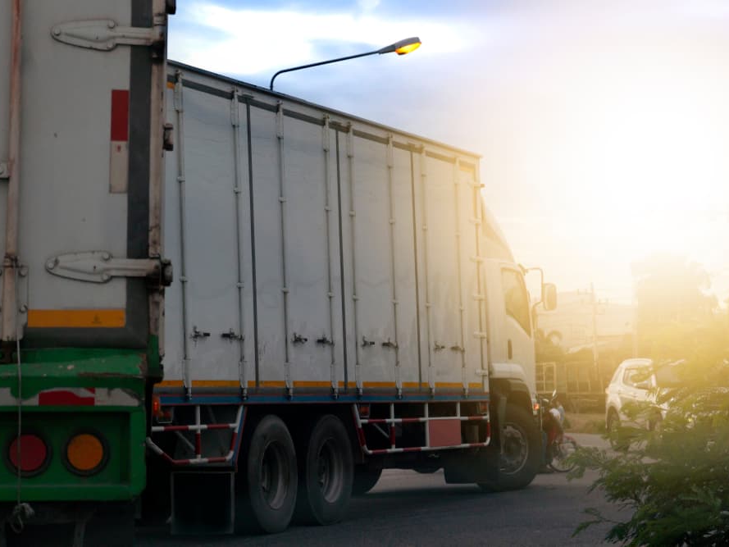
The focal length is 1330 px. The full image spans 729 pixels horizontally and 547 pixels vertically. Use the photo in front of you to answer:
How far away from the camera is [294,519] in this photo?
42.3 feet

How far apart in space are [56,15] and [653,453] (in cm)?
367

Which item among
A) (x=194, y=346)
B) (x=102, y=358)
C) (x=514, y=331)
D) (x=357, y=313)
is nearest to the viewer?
(x=102, y=358)

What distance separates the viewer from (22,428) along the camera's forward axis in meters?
6.05

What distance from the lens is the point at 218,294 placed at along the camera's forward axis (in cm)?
1153

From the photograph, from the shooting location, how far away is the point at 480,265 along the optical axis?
1651cm

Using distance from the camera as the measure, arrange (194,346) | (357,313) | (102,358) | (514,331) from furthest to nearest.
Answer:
1. (514,331)
2. (357,313)
3. (194,346)
4. (102,358)

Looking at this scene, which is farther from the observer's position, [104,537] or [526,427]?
[526,427]

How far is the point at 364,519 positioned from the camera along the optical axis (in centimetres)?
1363

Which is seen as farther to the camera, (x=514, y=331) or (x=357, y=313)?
(x=514, y=331)

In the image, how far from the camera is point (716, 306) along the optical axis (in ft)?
22.2

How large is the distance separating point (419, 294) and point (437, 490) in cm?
436

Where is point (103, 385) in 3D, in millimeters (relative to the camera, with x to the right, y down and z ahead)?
(-1184, 506, 6038)

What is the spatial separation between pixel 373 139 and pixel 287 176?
1888mm

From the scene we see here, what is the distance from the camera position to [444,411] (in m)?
15.8

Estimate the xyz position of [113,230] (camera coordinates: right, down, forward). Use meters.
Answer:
(-1.22, -0.21, 6.45)

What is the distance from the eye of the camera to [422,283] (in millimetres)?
15034

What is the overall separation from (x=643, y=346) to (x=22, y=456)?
10.8 ft

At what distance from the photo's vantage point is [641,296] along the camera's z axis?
7919 cm

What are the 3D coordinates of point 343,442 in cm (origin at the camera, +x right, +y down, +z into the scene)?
(-21, 169, 1330)

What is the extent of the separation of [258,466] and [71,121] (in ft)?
18.8

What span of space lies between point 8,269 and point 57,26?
4.10 ft

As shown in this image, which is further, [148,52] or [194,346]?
[194,346]
